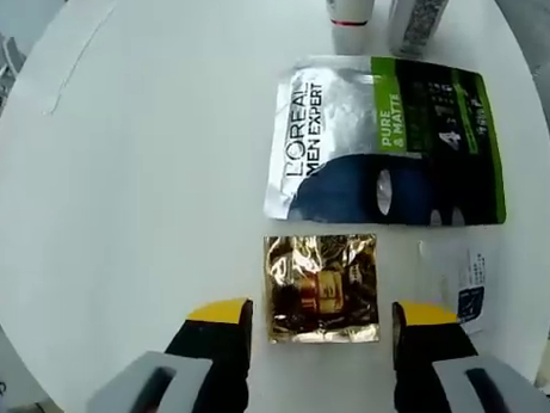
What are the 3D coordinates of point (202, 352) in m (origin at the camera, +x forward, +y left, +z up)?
(0.074, 0.027, -0.050)

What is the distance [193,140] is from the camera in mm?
167

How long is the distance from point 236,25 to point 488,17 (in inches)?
10.55

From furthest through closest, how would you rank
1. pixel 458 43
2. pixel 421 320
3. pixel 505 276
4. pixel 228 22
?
pixel 228 22, pixel 458 43, pixel 505 276, pixel 421 320

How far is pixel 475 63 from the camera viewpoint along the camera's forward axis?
0.134 meters

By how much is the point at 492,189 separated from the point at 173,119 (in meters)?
0.234

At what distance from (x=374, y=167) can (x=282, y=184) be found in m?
0.054

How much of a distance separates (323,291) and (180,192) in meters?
0.110

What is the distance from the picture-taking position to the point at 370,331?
124 mm

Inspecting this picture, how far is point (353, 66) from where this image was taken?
149 mm

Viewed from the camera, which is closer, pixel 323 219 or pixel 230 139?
pixel 323 219

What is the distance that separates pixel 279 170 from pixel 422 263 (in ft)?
0.334

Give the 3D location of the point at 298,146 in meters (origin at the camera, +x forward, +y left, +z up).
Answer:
(0.147, -0.014, 0.036)

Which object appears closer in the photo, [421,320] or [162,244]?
[421,320]

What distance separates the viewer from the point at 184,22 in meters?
0.199

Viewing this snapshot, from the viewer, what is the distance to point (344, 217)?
0.134 meters

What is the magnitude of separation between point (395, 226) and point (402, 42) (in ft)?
0.416

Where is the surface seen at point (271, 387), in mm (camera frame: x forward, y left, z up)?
(132, 8, -116)

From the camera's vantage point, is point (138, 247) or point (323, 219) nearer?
point (323, 219)

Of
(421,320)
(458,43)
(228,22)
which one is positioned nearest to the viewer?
(421,320)

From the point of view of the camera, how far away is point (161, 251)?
160mm

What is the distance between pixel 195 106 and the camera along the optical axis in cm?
17.3

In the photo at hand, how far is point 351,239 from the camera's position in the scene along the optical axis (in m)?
0.134
